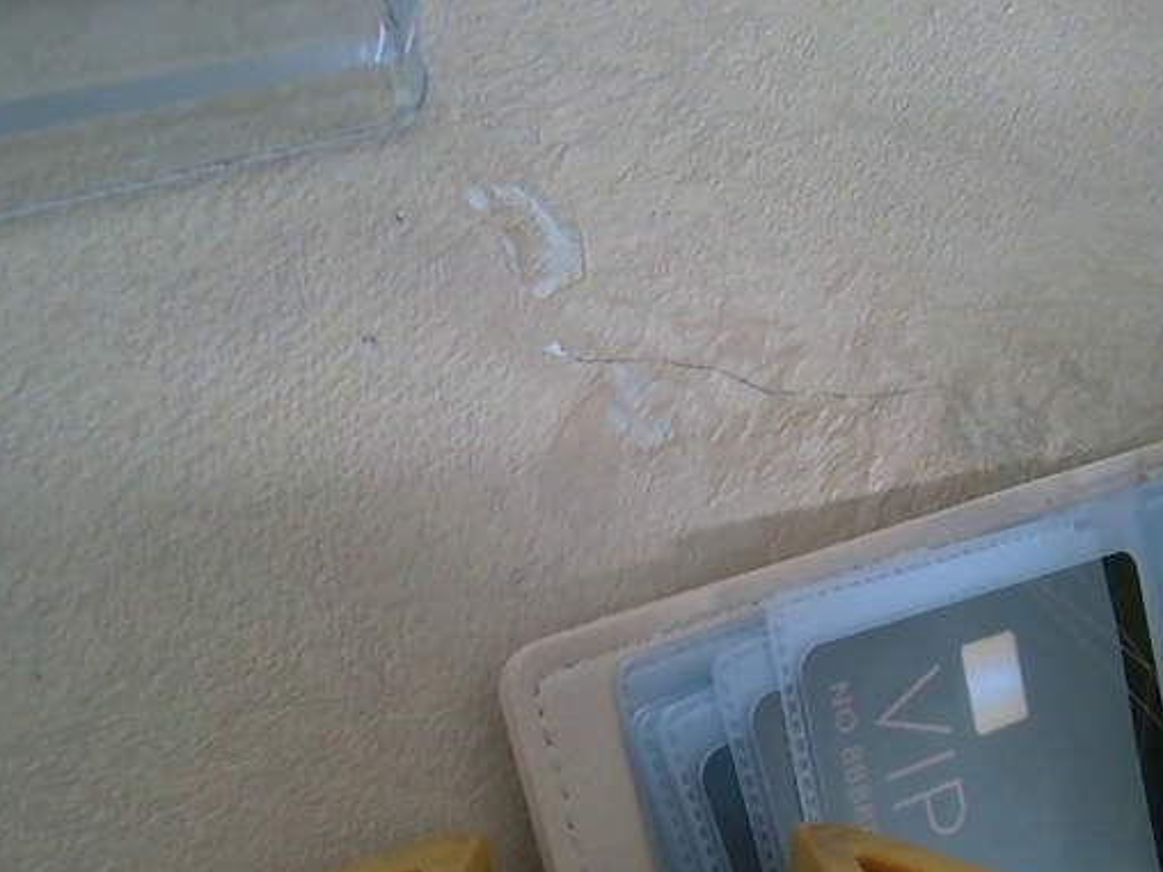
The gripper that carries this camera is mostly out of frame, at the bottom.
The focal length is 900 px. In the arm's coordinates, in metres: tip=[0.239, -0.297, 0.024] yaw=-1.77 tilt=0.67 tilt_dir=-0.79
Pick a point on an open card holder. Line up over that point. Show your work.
Open card holder: pixel (555, 751)
Going straight down, the gripper lands at: (624, 861)
Gap right in the image: about -0.007 m
Gap up in the image: about 0.012 m
Image right, in the arm's axes = (cos(yaw), sin(yaw)) = (cos(-1.77), sin(-1.77)) = (-0.198, -0.980)
Image up, in the arm's axes = (-sin(yaw), cos(yaw)) = (0.980, -0.198)
Move = gap right * image right + gap up * image up = -0.007 * (-0.198, -0.980) + 0.012 * (0.980, -0.198) = (0.013, 0.004) m
New position = tip + move = (0.239, -0.297) + (0.013, 0.004) = (0.252, -0.293) m
Distance to move = sqrt(0.013^2 + 0.004^2) = 0.014 m
Lined up before the move (within 0.02 m)? 0.014 < 0.02, so yes
